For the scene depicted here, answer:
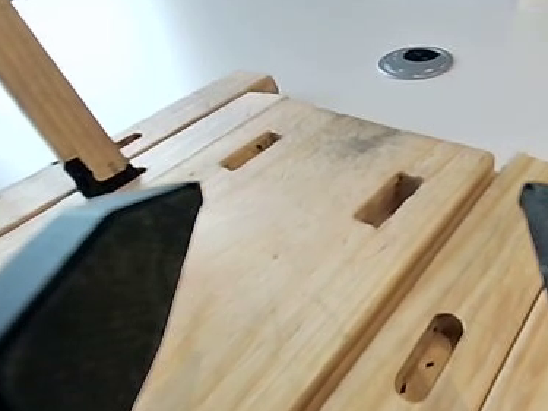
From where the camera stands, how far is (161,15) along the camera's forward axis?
1.930 feet

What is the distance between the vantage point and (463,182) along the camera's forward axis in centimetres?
17.4

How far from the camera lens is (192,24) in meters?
0.532

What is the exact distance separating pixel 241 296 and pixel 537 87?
24.0cm

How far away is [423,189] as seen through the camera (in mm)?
177

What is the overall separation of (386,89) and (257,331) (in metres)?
0.220

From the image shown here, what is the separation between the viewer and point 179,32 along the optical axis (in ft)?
1.685

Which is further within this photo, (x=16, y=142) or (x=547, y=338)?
(x=16, y=142)

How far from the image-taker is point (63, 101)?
0.716 ft

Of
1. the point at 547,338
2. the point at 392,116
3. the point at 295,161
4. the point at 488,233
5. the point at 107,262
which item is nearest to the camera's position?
the point at 107,262

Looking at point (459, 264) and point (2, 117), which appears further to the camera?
point (2, 117)

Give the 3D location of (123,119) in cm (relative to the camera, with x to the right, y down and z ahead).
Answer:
(-11.1, -6.6, 35.5)

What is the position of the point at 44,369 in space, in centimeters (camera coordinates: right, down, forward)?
(-2.8, 2.0, 6.3)

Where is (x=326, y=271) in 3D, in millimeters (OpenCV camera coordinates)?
(19, 23, 156)

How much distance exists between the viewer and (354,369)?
128mm

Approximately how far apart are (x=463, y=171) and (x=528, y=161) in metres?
0.031

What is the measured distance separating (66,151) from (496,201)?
0.192 metres

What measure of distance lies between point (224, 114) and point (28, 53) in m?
0.101

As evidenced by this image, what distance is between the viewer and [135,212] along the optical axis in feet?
0.263

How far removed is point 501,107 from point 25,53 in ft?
0.831

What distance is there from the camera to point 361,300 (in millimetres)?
142

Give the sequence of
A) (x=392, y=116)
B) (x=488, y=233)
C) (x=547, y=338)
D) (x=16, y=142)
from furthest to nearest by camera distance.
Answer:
(x=16, y=142) → (x=392, y=116) → (x=488, y=233) → (x=547, y=338)

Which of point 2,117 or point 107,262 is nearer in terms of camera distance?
point 107,262
